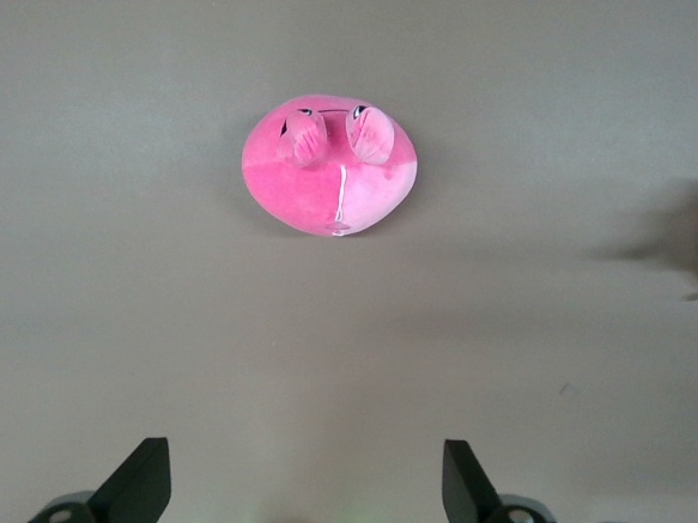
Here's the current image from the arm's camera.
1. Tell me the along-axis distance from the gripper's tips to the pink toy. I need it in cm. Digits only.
29.2
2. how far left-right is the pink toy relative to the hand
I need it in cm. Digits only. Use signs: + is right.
0.2
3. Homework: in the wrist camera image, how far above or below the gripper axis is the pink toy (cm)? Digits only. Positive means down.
-15.9
